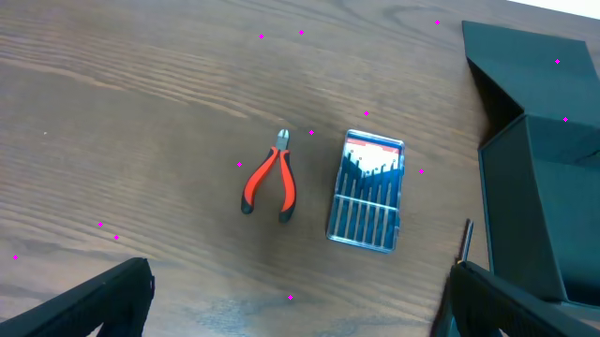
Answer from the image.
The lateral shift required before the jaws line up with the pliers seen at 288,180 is 1.5 cm to the left.
